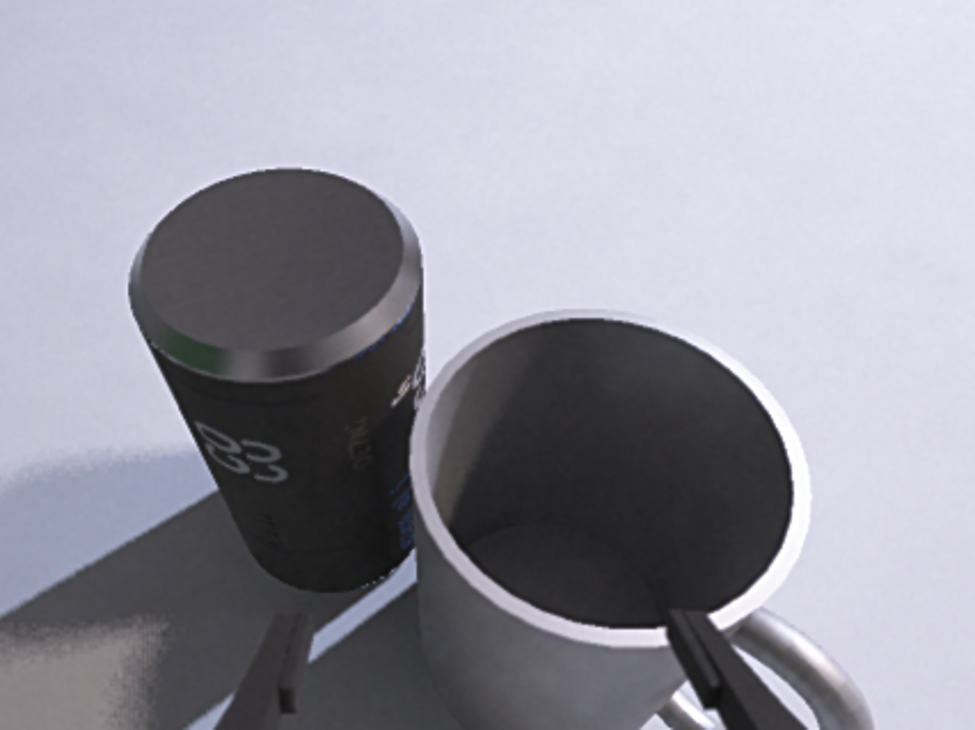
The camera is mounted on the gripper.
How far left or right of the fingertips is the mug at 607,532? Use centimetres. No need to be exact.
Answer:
The TCP must translate sideways to align with the mug at 607,532, by 5 centimetres to the right.
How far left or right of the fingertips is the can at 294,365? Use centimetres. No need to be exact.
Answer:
The TCP must translate sideways to align with the can at 294,365, by 4 centimetres to the left.
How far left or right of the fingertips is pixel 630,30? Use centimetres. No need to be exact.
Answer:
The TCP must translate sideways to align with pixel 630,30, by 11 centimetres to the right.
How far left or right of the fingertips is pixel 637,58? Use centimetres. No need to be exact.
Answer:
The TCP must translate sideways to align with pixel 637,58, by 11 centimetres to the right.
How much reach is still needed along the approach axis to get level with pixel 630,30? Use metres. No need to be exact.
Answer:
In the gripper's forward direction, the gap from the tips to pixel 630,30 measures 0.39 metres.
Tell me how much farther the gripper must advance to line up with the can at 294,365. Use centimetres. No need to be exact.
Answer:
Looking down the gripper's axis, the fingertips are behind the can at 294,365 by 5 centimetres.
